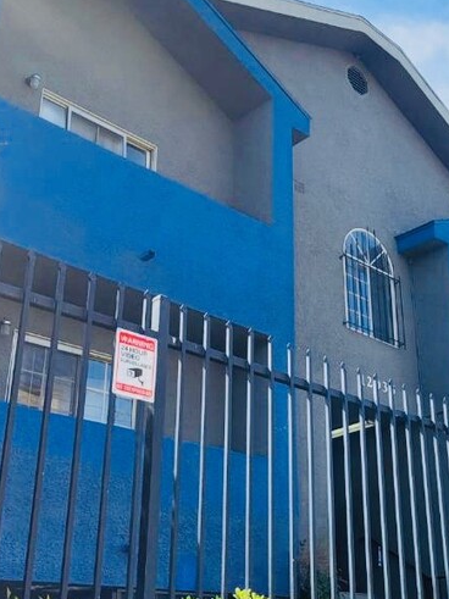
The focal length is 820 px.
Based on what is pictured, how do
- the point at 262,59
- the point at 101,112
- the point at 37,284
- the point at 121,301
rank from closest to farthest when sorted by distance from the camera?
the point at 121,301
the point at 37,284
the point at 101,112
the point at 262,59

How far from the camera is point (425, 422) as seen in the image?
17.8 ft

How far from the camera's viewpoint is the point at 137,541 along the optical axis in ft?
11.8

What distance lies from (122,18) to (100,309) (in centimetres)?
400

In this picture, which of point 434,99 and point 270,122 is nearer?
point 270,122

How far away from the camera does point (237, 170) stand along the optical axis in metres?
11.1

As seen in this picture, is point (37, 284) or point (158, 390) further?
point (37, 284)

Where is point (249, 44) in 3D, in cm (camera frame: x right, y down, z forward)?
(39, -388, 1258)

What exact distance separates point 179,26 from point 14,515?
676cm

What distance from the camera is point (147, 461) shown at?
3.86m

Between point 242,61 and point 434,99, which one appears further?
point 434,99

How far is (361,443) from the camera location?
198 inches

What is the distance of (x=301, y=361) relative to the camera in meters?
10.2

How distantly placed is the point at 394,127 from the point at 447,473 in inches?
391

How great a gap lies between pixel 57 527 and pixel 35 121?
3.91 meters

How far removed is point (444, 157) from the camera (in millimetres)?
15447

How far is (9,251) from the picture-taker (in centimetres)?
741

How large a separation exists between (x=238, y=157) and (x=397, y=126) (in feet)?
15.7

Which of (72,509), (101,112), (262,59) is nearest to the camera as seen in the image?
(72,509)

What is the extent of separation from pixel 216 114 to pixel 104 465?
8400 mm

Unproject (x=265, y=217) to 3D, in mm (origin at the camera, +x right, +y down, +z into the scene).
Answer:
(526, -1040, 10431)

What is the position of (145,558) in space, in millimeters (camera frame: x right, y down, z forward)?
(-354, 1170, 3700)

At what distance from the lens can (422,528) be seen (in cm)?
858
